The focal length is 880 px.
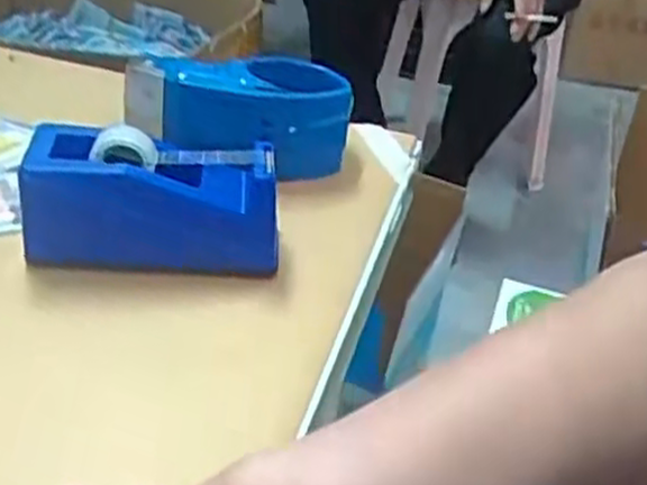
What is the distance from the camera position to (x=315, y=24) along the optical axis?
1.830 m

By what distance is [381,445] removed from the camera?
1.122ft

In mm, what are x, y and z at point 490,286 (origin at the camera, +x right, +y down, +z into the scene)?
(270, 72, 1433)

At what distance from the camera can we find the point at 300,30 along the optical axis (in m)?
2.732

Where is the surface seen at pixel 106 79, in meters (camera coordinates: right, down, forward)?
(-0.184, -0.138, 0.734)

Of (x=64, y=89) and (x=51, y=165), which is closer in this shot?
(x=51, y=165)

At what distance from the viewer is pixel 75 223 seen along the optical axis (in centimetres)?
50.1

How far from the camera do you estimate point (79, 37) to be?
1507mm

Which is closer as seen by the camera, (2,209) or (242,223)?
(242,223)

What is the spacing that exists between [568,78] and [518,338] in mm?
1986

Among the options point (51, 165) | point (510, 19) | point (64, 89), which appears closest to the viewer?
point (51, 165)

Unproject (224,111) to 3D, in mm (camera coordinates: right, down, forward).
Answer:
(-69, -91, 604)

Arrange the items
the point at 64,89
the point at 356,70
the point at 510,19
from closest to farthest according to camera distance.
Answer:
the point at 64,89
the point at 510,19
the point at 356,70

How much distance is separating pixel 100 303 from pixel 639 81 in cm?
218.0

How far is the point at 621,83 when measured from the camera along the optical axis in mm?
2335

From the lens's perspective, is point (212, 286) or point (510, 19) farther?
point (510, 19)

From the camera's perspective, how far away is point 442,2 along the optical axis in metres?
1.697

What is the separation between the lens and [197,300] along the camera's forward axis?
51.0cm

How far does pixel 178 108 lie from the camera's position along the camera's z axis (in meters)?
0.608

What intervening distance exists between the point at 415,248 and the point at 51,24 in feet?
2.748

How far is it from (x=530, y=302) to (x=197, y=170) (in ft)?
2.747

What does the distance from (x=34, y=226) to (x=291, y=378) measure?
6.82 inches

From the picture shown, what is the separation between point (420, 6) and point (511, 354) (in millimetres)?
1480
